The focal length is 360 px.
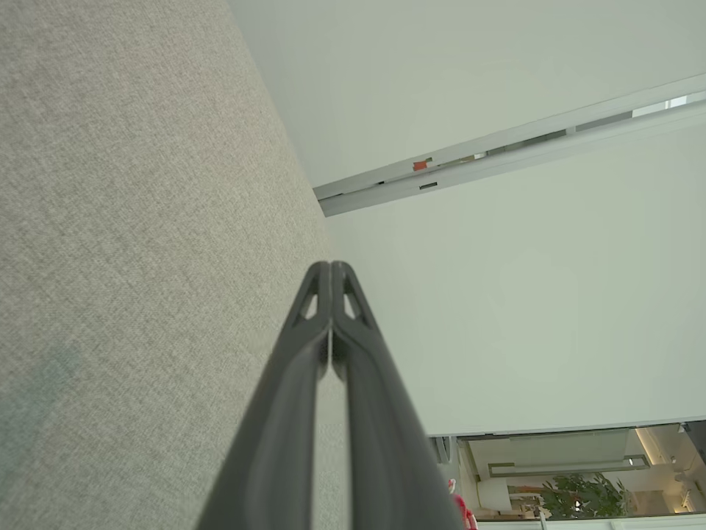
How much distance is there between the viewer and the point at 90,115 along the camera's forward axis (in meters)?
0.153

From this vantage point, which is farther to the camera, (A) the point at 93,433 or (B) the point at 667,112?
(B) the point at 667,112

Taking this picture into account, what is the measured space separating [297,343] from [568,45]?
2.340ft

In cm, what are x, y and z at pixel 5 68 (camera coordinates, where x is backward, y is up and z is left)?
(-12.0, 7.8, 13.7)

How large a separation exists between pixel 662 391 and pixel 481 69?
971 mm

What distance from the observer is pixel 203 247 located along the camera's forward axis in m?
0.207

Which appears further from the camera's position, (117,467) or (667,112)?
(667,112)

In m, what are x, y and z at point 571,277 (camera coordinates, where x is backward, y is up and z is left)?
(-0.847, -0.028, -0.497)

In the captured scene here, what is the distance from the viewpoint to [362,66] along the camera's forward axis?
595mm

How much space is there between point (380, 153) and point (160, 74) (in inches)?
20.53

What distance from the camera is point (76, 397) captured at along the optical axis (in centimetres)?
12.8

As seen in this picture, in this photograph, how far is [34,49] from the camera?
132mm

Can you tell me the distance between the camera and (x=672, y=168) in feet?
2.262

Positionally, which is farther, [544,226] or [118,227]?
[544,226]

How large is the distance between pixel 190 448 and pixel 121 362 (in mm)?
60

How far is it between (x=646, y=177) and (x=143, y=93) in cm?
85.6

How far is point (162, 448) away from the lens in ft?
0.522

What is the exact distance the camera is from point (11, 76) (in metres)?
0.122

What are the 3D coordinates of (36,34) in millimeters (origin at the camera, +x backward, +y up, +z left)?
(-134, 101, 138)

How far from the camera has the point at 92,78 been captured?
0.156 metres

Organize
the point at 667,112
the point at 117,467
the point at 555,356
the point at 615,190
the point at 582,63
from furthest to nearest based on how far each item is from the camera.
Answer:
the point at 555,356, the point at 615,190, the point at 667,112, the point at 582,63, the point at 117,467

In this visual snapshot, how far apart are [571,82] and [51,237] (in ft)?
2.426

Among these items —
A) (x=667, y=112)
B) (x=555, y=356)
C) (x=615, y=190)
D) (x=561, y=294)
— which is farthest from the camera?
(x=555, y=356)
